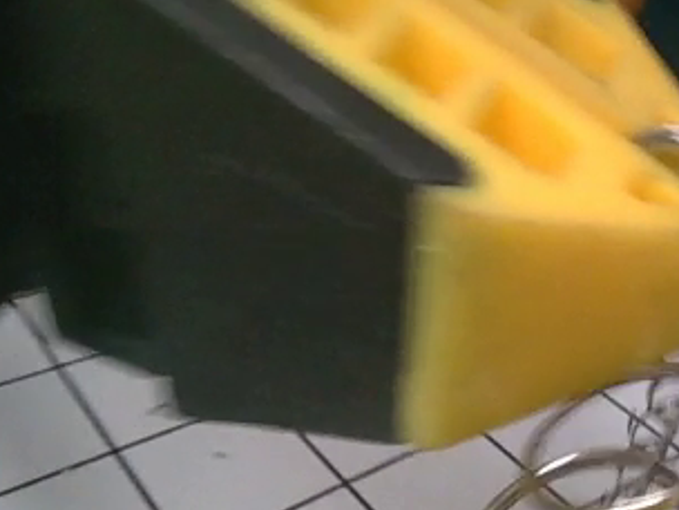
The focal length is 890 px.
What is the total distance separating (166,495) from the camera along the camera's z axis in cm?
52.4

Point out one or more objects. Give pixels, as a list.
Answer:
- keyring (675, 399)

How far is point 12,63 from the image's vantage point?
93mm

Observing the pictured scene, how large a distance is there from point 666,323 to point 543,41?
1.40 inches

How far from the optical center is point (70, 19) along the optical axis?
8.2 cm

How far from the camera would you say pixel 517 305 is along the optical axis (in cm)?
8.1

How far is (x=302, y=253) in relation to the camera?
85 millimetres

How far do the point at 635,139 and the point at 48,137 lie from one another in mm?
60

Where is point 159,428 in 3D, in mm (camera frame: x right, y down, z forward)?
(-110, 108, 574)

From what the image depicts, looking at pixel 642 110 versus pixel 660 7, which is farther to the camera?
pixel 660 7

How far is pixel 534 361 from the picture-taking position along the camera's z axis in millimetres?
87

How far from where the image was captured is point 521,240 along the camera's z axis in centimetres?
7.6

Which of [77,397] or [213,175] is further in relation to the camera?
[77,397]

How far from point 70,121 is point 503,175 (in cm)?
4.3

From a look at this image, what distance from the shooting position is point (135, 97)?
0.275 ft

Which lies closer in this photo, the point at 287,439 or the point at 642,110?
the point at 642,110

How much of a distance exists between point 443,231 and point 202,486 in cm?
48.4

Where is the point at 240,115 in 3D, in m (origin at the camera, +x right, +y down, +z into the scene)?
(-0.008, -0.012, 0.079)
